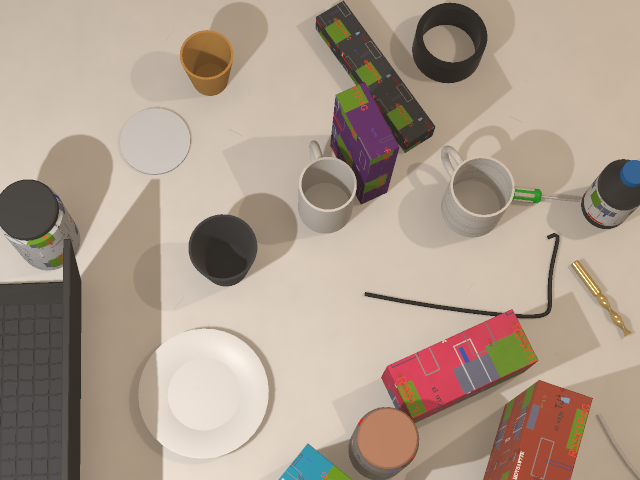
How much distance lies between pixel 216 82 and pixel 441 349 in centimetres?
44.3

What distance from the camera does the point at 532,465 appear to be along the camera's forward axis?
1236 millimetres

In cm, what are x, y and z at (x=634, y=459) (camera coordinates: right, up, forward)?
(38.5, -26.9, 144.3)

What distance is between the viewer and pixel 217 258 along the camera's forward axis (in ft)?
4.89

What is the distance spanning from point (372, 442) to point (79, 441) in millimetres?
362

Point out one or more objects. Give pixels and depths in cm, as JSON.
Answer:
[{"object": "box", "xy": [376, 75], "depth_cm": 152.8}, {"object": "mug", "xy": [475, 192], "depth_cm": 152.4}]

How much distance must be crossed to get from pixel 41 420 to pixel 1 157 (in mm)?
348

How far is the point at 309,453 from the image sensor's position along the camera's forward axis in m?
1.31

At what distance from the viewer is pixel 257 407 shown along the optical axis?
1.43m

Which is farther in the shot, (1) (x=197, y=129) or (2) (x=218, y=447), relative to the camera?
(1) (x=197, y=129)

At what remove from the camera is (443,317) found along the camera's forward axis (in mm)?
1483

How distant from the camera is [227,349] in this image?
4.770 ft

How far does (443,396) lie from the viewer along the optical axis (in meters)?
1.37

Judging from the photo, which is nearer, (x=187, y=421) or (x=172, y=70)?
(x=187, y=421)

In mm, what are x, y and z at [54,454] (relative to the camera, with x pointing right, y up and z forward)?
(-318, -257, 1412)

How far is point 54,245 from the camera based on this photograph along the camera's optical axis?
1.40 metres

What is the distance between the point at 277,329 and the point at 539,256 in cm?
34.8
